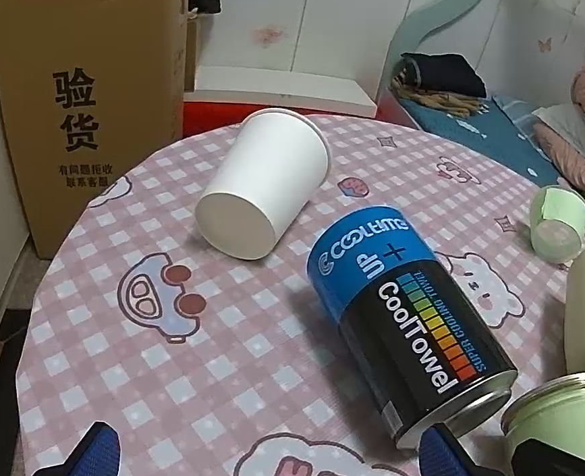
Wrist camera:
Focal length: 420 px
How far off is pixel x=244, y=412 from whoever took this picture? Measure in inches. 7.0 inches.
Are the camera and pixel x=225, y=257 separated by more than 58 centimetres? Nope.
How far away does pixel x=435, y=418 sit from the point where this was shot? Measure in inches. 5.6 inches.
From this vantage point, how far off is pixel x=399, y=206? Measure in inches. 13.3 inches.
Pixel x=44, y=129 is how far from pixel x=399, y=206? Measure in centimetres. 91.3 centimetres.
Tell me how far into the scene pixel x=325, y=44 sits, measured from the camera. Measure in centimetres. 152.4 centimetres.
